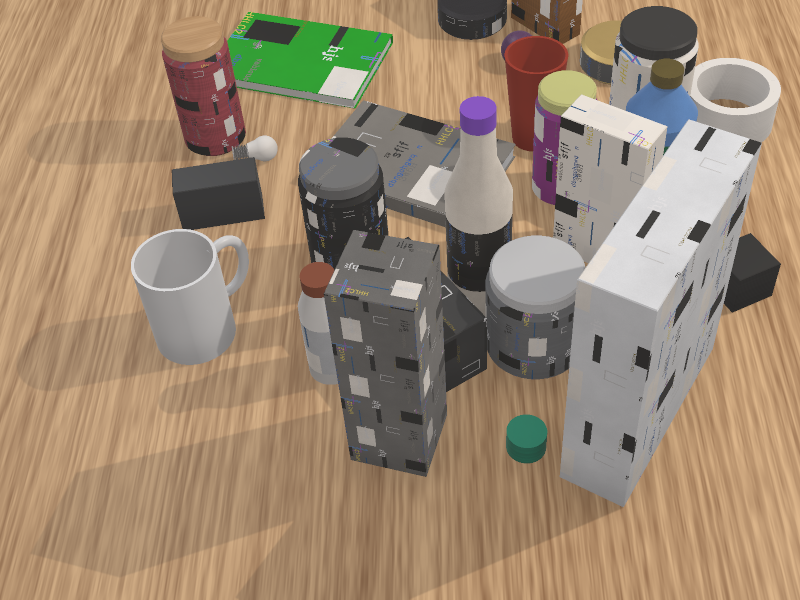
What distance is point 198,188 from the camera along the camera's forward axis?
113.1 centimetres

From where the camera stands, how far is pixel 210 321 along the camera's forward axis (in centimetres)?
101.9

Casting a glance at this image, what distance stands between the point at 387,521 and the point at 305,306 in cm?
19.4

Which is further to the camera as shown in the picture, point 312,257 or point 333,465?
point 312,257

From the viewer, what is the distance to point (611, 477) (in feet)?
2.959

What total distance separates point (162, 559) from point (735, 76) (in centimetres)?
79.4

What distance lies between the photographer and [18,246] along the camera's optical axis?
1169mm

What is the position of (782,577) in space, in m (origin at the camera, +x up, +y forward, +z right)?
(-0.216, 0.874, 0.298)

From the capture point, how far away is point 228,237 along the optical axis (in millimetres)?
1034

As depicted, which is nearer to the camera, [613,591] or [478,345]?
[613,591]

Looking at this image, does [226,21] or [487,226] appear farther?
[226,21]

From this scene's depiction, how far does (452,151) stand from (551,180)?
0.409 ft

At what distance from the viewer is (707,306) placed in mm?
909

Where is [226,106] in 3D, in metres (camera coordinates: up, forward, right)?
(0.207, 1.201, -0.186)

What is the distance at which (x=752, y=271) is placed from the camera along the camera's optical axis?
1026 mm

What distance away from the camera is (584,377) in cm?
83.1

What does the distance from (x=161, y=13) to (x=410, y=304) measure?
0.807 meters

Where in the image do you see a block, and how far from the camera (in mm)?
[751,274], 1024 mm
